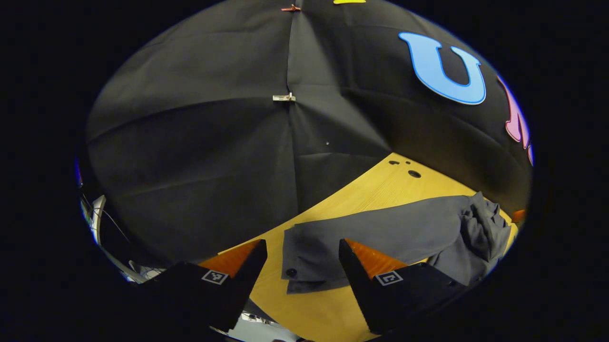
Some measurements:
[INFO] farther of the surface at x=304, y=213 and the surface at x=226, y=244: surface at x=226, y=244
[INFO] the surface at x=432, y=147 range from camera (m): 0.425
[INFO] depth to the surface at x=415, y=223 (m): 0.263
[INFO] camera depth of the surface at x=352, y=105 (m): 0.563
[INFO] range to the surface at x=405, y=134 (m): 0.492
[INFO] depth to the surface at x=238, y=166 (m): 0.546
